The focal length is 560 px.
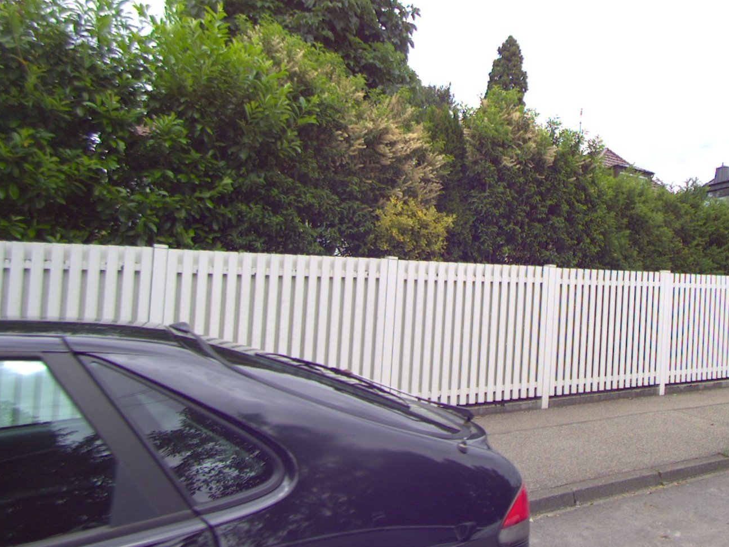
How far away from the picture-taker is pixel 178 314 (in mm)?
4928

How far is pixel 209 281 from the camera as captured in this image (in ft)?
16.5

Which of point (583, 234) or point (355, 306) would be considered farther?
point (583, 234)

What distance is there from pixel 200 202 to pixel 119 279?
2.99 feet

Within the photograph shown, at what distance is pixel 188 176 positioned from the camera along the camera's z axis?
16.8 ft

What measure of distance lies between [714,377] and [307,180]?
6.68 metres

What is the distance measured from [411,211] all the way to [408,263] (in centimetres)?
56

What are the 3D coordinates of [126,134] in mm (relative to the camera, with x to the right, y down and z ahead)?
(-2023, -1150, 5106)

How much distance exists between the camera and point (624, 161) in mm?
8179

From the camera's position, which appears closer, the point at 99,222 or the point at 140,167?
the point at 99,222

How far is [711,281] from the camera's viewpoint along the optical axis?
7.83 metres

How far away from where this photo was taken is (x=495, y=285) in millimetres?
6245

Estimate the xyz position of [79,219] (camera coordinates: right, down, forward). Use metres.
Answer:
(-2.63, -0.48, 5.57)

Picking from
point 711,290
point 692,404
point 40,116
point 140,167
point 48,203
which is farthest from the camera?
point 711,290

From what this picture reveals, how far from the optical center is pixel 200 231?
531cm

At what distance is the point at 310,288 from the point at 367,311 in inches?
24.4

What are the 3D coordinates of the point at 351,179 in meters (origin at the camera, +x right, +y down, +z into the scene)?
(-0.11, -0.92, 5.77)

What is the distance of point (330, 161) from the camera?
573 centimetres

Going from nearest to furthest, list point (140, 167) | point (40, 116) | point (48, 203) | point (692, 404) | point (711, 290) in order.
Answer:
point (40, 116) → point (48, 203) → point (140, 167) → point (692, 404) → point (711, 290)

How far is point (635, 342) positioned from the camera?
23.5 feet

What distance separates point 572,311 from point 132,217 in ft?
16.1

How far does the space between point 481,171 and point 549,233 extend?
49.6 inches

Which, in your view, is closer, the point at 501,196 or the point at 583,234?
the point at 501,196
